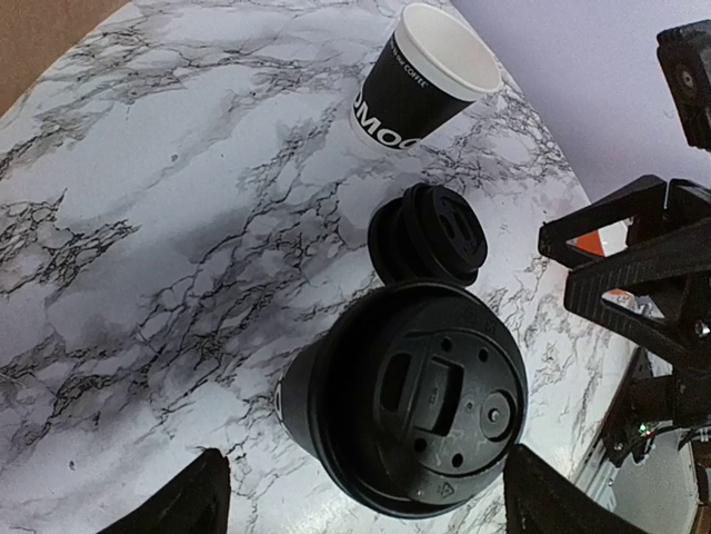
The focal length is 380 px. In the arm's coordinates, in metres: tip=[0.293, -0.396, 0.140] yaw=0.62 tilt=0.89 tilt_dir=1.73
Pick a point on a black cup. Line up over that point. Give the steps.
Black cup: pixel (406, 399)
Going straight down, the gripper lands at: (338, 461)
Offset right in the image ≈ 0.016 m
Offset up in the image ≈ 0.019 m
Image right, in the arm's axes = (cos(yaw), sin(yaw)) = (cos(0.62), sin(0.62)) = (0.814, 0.581)
Image up, in the arm's axes = (-sin(yaw), cos(yaw)) = (-0.581, 0.814)
Move = offset right × image right + offset up × image up = 0.016 × (0.814, 0.581) + 0.019 × (-0.581, 0.814) = (0.002, 0.025) m
New position = tip + move = (0.293, -0.396) + (0.002, 0.025) = (0.295, -0.371) m
Distance to move = √(0.002² + 0.025²) = 0.025 m
Lined up before the move (within 0.02 m)? 0.025 ≥ 0.02, so no
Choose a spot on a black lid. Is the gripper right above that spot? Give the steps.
Black lid: pixel (426, 234)
Going straight down, the gripper lands at: (338, 461)
Offset right in the image ≈ 0.099 m
Offset up in the image ≈ 0.130 m
Image right, in the arm's axes = (cos(yaw), sin(yaw)) = (cos(0.62), sin(0.62)) = (0.814, 0.581)
Image up, in the arm's axes = (-sin(yaw), cos(yaw)) = (-0.581, 0.814)
Move = offset right × image right + offset up × image up = 0.099 × (0.814, 0.581) + 0.130 × (-0.581, 0.814) = (0.005, 0.163) m
New position = tip + move = (0.293, -0.396) + (0.005, 0.163) = (0.298, -0.233) m
Distance to move = √(0.005² + 0.163²) = 0.163 m
Lined up (within 0.02 m)? 0.163 ≥ 0.02, so no
